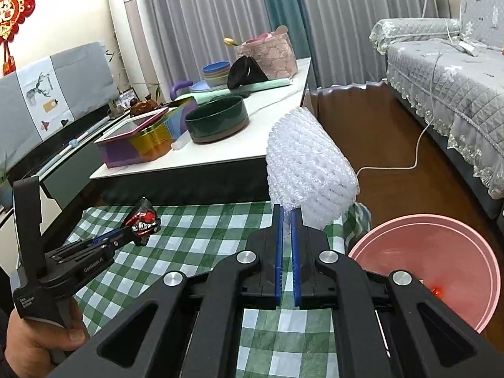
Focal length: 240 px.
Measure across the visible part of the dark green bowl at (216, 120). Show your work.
Physical size ≈ 13.3 cm
Opposite edges: (188, 130), (246, 109)
Apparent size = √((246 - 188)² + (130 - 109)²) = 62 px
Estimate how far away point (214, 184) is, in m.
0.425
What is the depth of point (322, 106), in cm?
177.1
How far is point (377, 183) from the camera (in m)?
0.853
